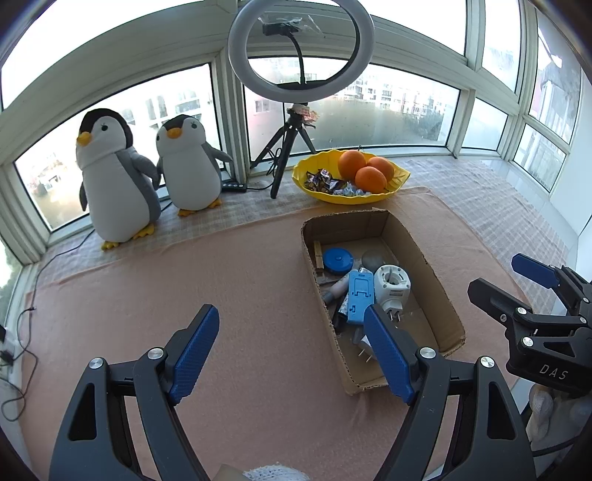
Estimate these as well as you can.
Prompt: Guess how far the spot at (379, 129) is from the lens. In cm, please. Write numbers in words.
Response: sixty-three centimetres

Prompt: Which is closest to the camera between the spot at (221, 76) and the spot at (249, 373)?
Response: the spot at (249, 373)

Prompt: From where the camera sits, does the spot at (403, 100) lie nearer than the spot at (353, 245)? (yes/no)
Response: no

Prompt: distance from camera to the spot at (127, 188)? In cm, please. Write numbers in words.
Response: thirty-six centimetres

Prompt: Give the 3D distance separating the spot at (353, 245) and the spot at (221, 76). In cm, please. Write numbers in words.
Response: forty-three centimetres

